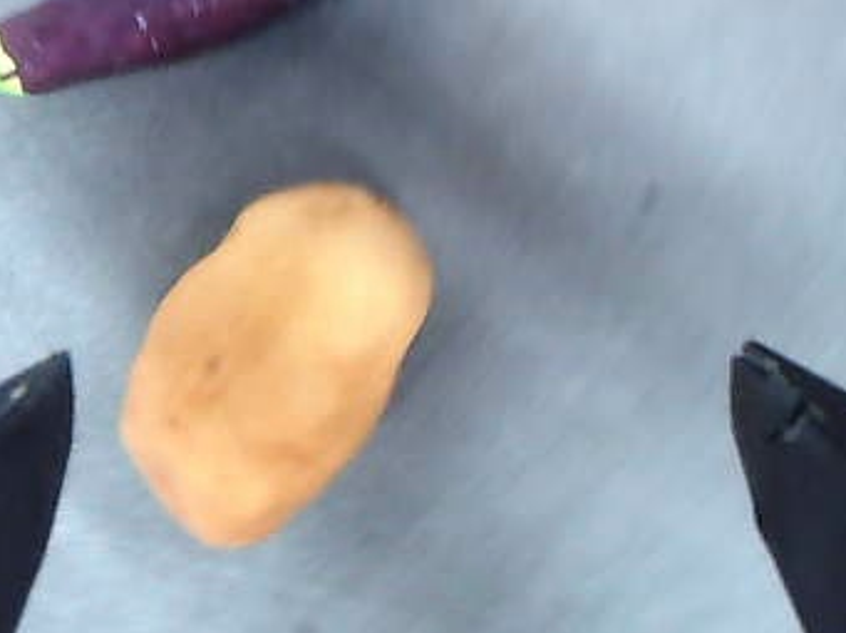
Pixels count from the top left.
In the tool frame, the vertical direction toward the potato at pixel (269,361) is down.
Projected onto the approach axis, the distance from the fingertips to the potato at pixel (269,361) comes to 11.5 centimetres.
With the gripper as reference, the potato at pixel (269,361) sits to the left.
